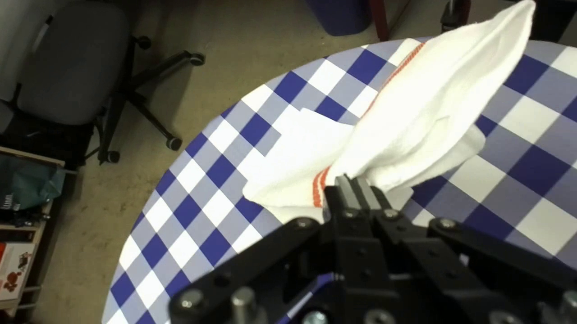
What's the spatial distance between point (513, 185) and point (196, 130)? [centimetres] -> 144.8 centimetres
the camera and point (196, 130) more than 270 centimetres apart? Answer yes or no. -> no
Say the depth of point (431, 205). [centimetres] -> 40.6 centimetres
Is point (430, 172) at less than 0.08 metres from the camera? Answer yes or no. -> no
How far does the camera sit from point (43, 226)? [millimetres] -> 1710 millimetres
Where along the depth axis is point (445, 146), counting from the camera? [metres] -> 0.152 metres
